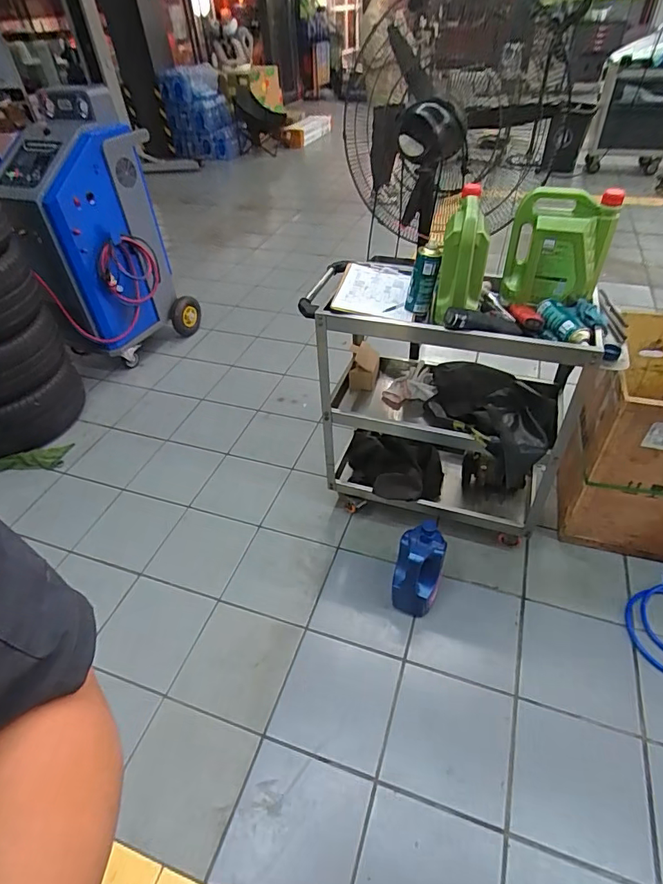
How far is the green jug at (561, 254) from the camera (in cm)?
120.5
